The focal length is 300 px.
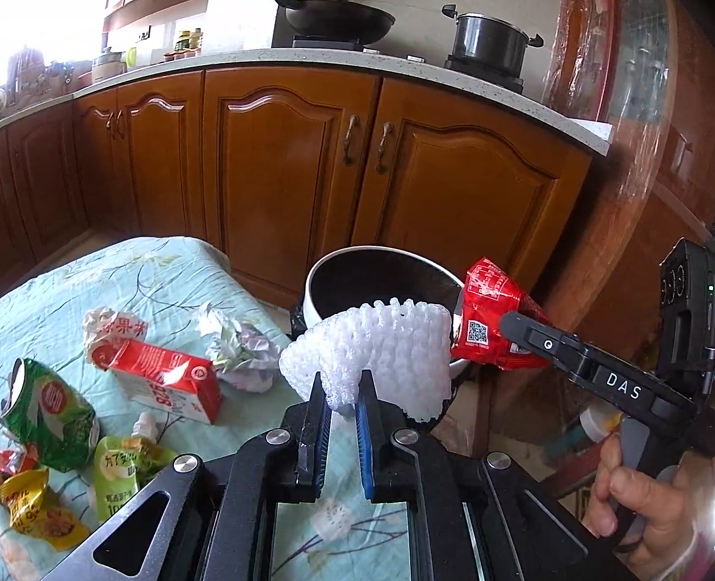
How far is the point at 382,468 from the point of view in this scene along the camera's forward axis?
68 millimetres

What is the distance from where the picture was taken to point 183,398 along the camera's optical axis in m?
0.175

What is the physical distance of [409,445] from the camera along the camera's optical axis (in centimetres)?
7.2

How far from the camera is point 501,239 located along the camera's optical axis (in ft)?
1.939

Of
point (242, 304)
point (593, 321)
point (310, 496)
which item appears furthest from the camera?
point (593, 321)

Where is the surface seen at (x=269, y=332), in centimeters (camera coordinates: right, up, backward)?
(-8.3, -3.9, -27.5)

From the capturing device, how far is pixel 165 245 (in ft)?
1.176

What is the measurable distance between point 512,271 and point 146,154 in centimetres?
110.4

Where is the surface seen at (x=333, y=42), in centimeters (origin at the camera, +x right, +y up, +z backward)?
(-4.9, 65.4, -59.7)

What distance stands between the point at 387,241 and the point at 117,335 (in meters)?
0.585

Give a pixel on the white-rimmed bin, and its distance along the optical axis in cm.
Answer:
[383, 255], 39.5 cm

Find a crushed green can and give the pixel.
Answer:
(50,417)

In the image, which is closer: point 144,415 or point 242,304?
point 144,415

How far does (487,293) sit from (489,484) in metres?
0.167

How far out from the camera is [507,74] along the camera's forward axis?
551 mm

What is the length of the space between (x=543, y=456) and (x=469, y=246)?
682 mm

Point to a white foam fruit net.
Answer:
(379, 353)

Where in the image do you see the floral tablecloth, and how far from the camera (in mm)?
[109,285], 280 mm

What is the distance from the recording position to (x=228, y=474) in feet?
0.202

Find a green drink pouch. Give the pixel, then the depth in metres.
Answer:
[124, 471], 0.122 metres

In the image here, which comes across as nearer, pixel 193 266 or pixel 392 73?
pixel 193 266

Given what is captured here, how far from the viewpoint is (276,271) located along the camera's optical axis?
2.740 feet
